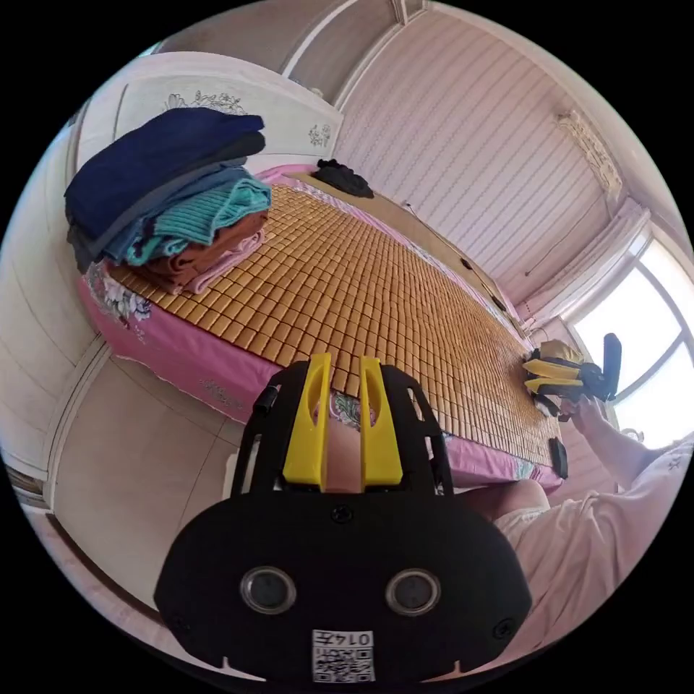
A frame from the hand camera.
1. What is the Euclidean distance between the surface at <316, 204> and the surface at <391, 266>?
about 0.470 m
2. What is the Euclidean distance between the surface at <510, 450> and the surface at <335, 267>?
about 0.808 m
3. What is the Euclidean distance between the surface at <483, 356> and the surface at <422, 189>?
about 1.805 m
4. How far is the surface at <422, 189> from me, looking through this camera?
about 1.525 m
5. Looking at this photo, what's the depth of the surface at <483, 356>?
about 0.729 m
6. What's the distance from my viewpoint to the surface at <391, 266>?
about 0.725 m
7. Say the depth of the surface at <186, 272>.
about 0.262 m
